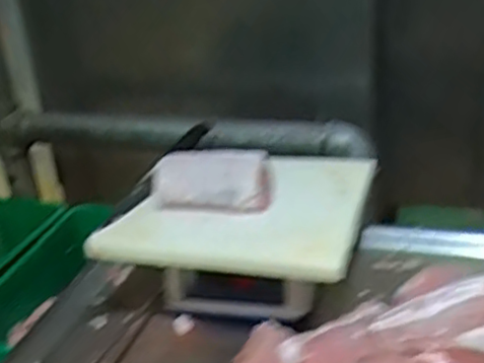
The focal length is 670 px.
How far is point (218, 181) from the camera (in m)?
1.017
